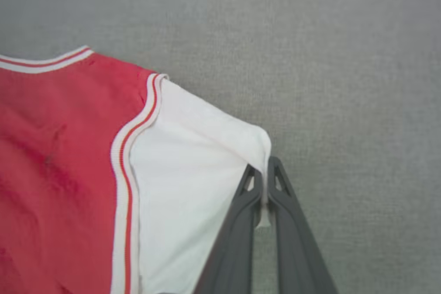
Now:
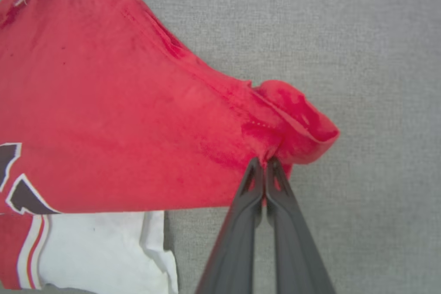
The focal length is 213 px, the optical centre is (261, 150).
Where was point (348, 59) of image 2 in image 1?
[384, 169]
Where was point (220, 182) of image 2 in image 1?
out of view
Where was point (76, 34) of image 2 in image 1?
[80, 134]
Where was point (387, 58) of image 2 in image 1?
[427, 166]
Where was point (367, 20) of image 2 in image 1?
[402, 122]
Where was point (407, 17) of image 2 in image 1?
out of view
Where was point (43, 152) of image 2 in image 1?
[32, 276]
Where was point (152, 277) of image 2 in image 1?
out of view
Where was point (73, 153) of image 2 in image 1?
[66, 281]
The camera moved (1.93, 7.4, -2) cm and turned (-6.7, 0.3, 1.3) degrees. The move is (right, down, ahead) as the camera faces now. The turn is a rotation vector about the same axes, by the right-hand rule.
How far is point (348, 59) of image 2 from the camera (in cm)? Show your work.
Match in image 1: (384, 169)
Lens distortion: small
Corrected for the turn = (384, 169) rotated by (6.7, -0.3, -1.3) degrees = (382, 141)
Shift in y = 141 - 59 = 82 px
Pixels from centre = 141 - 150 = -9 px
Depth = (focal length · move down - pixels from centre · move ahead) / shift = (213 · 7.4 - (-9) · (-2)) / 82 = (1576.2 - 18) / 82 = 1558.2 / 82 = 19.0 cm
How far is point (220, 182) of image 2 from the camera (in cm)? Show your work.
Match in image 1: out of view, so can't triangulate
Depth ≈ 17.1 cm
